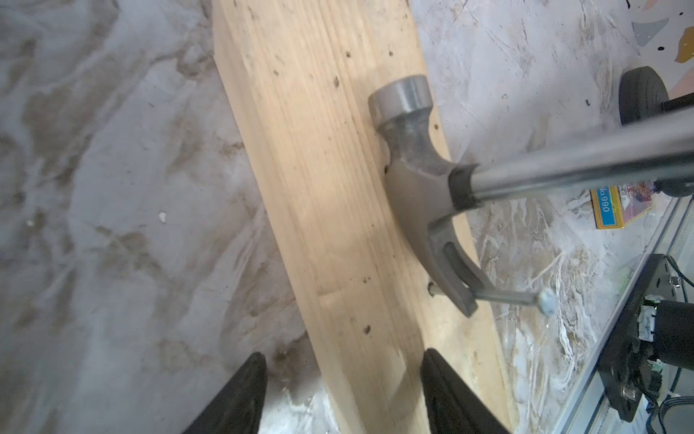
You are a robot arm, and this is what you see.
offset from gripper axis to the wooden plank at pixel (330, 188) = 0.2 in left and 2.4 in up
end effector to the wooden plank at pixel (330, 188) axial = 0.8 in
